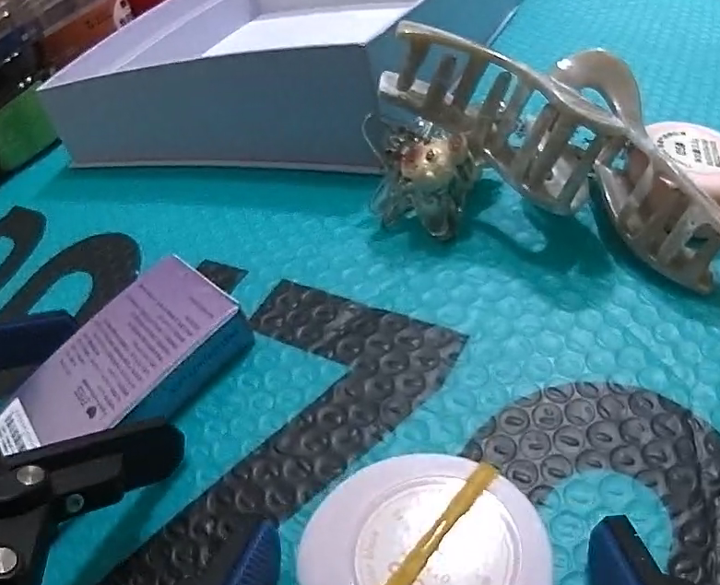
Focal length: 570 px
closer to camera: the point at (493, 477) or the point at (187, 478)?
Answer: Pretty sure it's the point at (493, 477).
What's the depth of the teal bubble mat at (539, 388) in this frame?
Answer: The camera is 5.6 inches from the teal bubble mat at (539, 388).
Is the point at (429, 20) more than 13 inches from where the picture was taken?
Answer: No.
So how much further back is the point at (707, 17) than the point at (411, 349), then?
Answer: My estimate is 5.2 inches.
